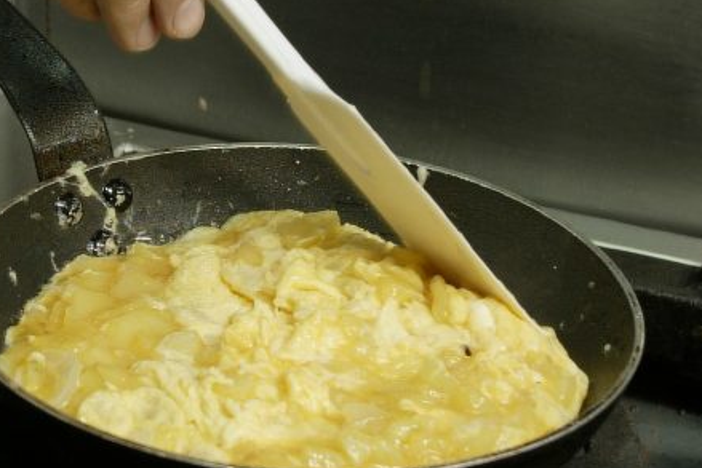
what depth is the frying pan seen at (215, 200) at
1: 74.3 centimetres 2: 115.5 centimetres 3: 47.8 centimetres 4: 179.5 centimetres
2
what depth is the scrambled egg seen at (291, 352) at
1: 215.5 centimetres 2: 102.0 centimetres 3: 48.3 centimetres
2
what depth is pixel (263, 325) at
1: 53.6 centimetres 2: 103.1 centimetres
2
